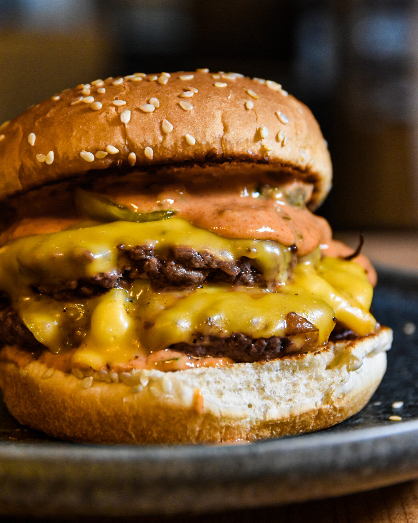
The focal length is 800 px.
Prompt: distance camera the pickle seen at (112, 209)
Tell me briefly.
Response: Relative to the camera, the pickle seen at (112, 209) sits at a depth of 20.9 centimetres.

Prompt: What is the direct line distance between the pickle seen at (112, 209) and point (244, 427)? Tell me briefly.
Response: The pickle seen at (112, 209) and point (244, 427) sit about 6.5 centimetres from each other.

Prompt: What's the depth of point (250, 252) in this frame? Tell me briefly.
Response: Along the camera's viewing axis, point (250, 252) is 20.6 centimetres out.

Prompt: Camera-to-point (87, 106) range? Tell me briefly.
Response: The distance from the camera to point (87, 106) is 21.0 centimetres.

Prompt: Length of the straight line joining point (87, 106) and point (250, 252)? Tell me briefly.
Response: The distance of point (87, 106) from point (250, 252) is about 5.7 centimetres.

Prompt: What is the distance between the camera and point (244, 427)? Tell me briefly.
Response: Seen from the camera, point (244, 427) lies at a depth of 20.0 centimetres.

Prompt: How far does point (158, 293) lie from the point of view of this shot? Tell me briefly.
Response: From the viewpoint of this photo, point (158, 293) is 20.5 centimetres away.

